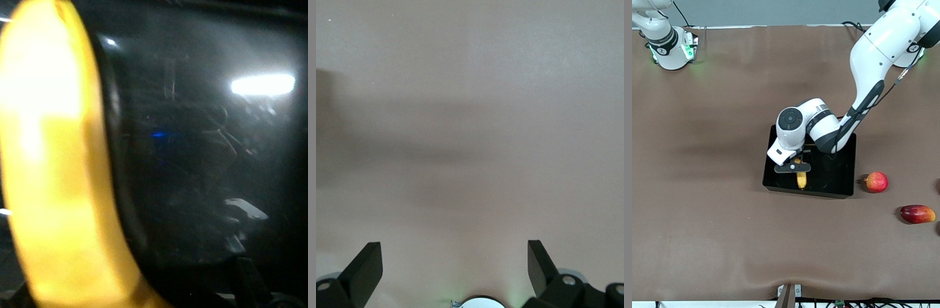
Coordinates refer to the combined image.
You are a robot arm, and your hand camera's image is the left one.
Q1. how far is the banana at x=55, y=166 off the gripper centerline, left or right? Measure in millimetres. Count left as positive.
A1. +27

